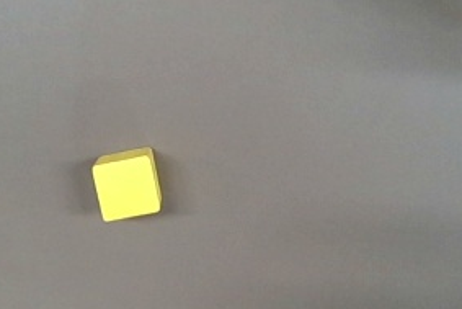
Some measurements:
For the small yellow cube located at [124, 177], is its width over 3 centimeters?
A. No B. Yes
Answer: B
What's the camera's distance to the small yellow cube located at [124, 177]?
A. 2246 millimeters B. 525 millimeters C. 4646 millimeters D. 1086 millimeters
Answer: B
